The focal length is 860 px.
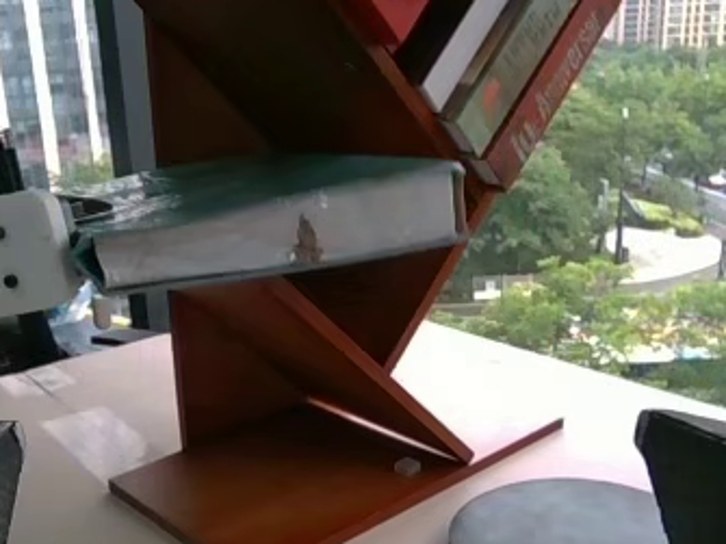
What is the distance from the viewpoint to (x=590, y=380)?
26.35 inches

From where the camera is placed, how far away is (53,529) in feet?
1.577

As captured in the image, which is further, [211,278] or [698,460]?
[211,278]

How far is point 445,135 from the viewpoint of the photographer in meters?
0.455

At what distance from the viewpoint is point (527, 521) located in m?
0.456

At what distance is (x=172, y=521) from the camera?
0.475m

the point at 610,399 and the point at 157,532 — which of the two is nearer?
the point at 157,532

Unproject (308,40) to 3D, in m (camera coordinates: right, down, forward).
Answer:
(-0.028, -0.113, 0.431)

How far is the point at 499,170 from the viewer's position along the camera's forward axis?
1.557ft

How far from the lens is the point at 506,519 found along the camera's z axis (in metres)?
0.460

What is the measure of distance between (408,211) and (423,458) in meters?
0.224

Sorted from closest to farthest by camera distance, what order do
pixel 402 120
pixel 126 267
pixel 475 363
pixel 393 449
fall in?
pixel 126 267 → pixel 402 120 → pixel 393 449 → pixel 475 363

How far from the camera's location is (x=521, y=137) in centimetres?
48.1

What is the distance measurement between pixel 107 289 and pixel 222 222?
51mm

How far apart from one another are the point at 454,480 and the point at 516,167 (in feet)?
0.605

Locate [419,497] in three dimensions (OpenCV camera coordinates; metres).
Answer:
(0.032, 0.131, 0.498)

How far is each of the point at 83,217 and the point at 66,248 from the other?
33 mm

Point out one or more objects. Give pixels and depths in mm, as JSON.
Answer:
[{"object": "book", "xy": [280, 222], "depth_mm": 339}]
